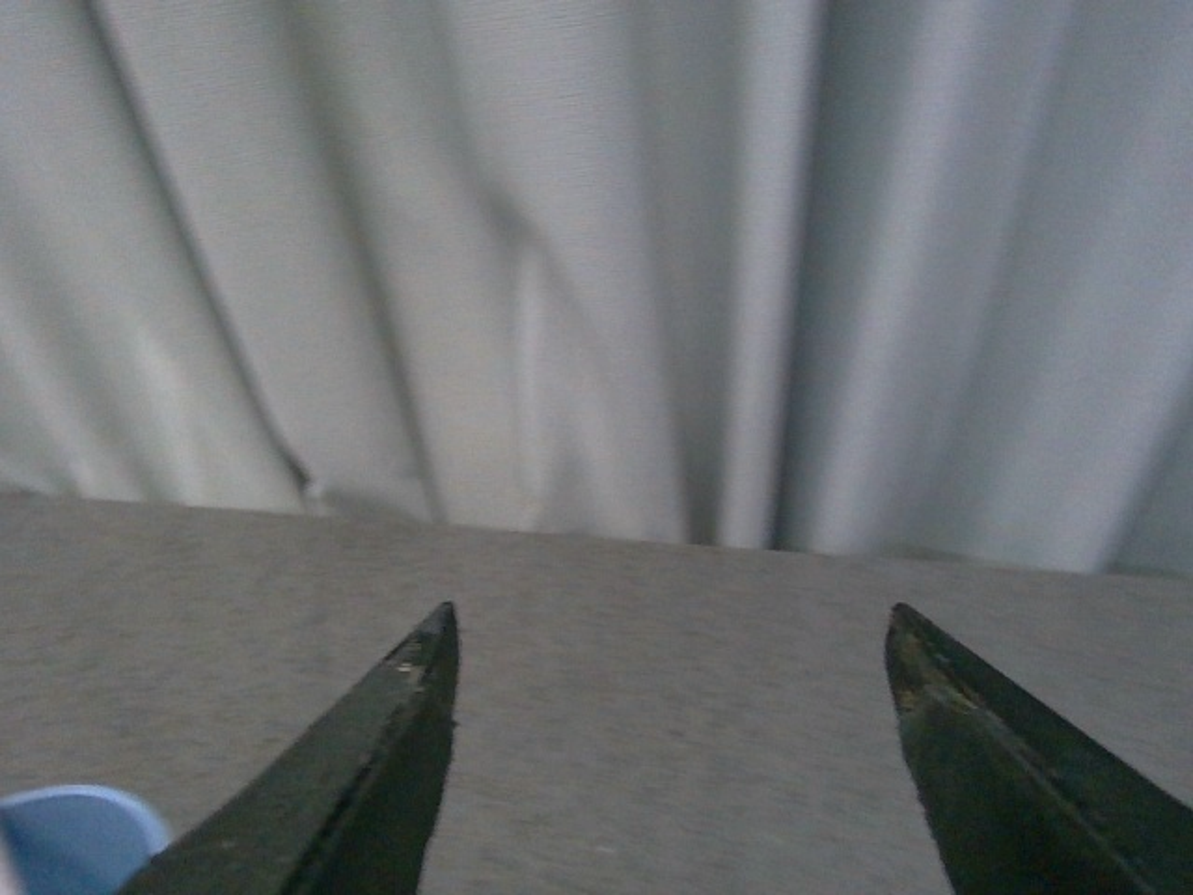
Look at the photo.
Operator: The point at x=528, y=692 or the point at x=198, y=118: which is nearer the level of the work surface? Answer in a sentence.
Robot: The point at x=528, y=692 is lower.
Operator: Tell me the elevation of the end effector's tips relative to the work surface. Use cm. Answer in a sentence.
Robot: The tips are 22.9 cm up.
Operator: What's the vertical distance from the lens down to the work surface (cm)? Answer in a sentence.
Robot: The camera is at 30.1 cm.
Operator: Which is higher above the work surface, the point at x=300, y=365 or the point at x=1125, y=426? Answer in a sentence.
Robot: It's the point at x=300, y=365.
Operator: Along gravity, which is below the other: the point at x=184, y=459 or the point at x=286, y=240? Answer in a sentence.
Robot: The point at x=184, y=459 is lower.
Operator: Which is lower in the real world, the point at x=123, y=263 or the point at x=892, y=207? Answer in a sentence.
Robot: It's the point at x=123, y=263.
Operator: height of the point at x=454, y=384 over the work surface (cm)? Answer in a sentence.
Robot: It's 10.6 cm up.
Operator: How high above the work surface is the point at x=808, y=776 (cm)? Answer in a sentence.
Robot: Its height is 0.0 cm.
